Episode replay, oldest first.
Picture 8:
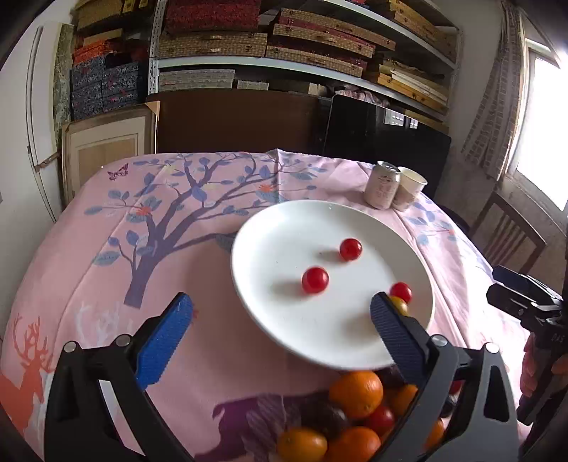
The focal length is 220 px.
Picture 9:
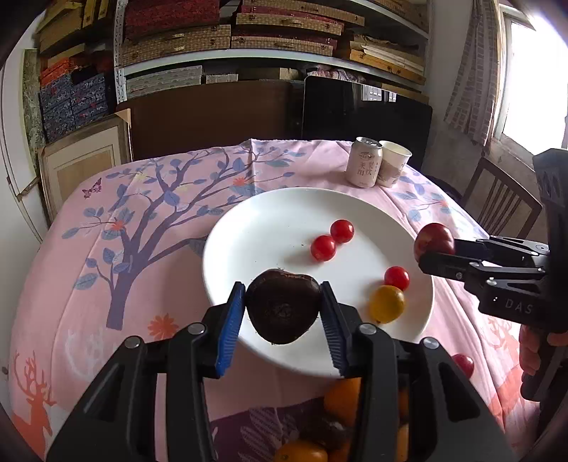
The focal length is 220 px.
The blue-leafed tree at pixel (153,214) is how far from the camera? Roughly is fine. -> around 12 in
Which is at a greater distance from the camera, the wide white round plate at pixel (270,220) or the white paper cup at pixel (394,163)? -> the white paper cup
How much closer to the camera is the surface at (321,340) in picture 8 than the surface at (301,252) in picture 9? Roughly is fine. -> 3 in
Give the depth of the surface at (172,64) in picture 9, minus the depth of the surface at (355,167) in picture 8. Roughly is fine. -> 5 in
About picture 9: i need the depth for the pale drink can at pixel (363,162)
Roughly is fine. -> around 15 in
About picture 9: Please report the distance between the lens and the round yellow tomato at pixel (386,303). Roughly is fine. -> around 7 in
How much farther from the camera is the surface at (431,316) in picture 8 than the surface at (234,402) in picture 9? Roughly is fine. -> 2 in
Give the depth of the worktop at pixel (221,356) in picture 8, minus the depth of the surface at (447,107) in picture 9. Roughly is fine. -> -31 in
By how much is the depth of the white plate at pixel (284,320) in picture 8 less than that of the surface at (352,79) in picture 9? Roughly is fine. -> 33 in
